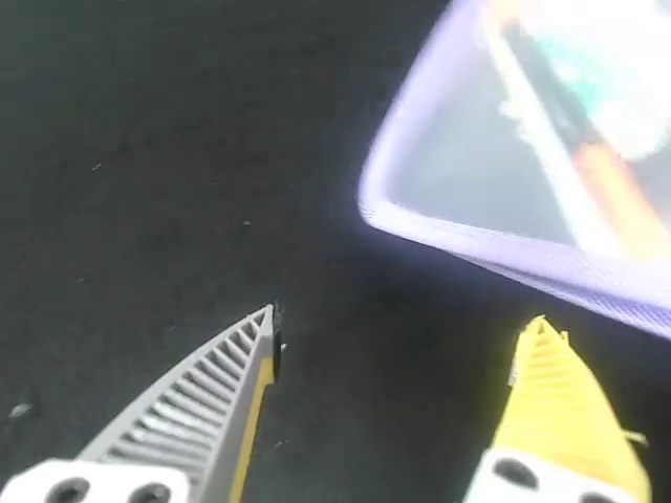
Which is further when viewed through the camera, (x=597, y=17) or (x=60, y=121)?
(x=60, y=121)

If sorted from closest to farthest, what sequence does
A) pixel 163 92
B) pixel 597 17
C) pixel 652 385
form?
1. pixel 652 385
2. pixel 597 17
3. pixel 163 92

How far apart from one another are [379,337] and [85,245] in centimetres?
16.1

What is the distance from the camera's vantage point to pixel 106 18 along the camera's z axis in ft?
1.005

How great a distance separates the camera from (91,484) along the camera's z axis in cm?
7.0

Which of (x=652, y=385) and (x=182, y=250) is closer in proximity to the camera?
(x=652, y=385)

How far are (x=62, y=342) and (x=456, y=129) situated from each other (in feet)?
0.695

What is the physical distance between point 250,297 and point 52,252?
0.118 meters

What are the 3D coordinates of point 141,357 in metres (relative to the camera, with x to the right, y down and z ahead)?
(-0.084, 0.052, 0.219)

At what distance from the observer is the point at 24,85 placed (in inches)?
11.97

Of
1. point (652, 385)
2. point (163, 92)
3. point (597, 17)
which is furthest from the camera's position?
point (163, 92)

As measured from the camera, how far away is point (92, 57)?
29.7 centimetres

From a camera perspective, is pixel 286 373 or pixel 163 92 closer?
pixel 286 373

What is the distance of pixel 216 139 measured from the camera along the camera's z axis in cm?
25.3

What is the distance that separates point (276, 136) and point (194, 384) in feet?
0.550

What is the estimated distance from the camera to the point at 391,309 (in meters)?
0.197

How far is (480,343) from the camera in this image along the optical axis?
0.183 m

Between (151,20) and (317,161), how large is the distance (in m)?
0.155

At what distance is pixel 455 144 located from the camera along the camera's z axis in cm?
21.2

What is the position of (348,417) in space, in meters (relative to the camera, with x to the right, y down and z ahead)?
(0.010, 0.068, 0.189)

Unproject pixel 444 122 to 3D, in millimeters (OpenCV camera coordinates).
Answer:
(54, -55, 215)

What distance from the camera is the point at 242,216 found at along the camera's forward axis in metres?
0.232

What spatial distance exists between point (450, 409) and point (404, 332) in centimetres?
3.3
